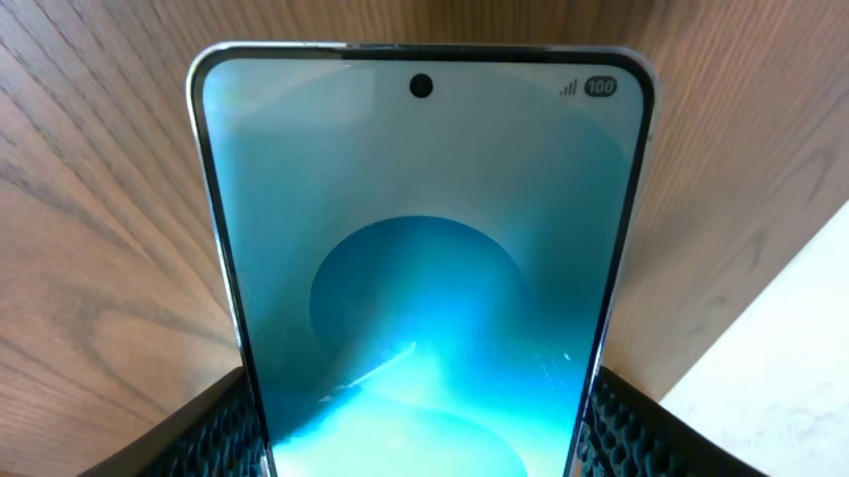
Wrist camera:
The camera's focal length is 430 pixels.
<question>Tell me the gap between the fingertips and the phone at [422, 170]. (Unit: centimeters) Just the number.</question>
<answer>5.1</answer>
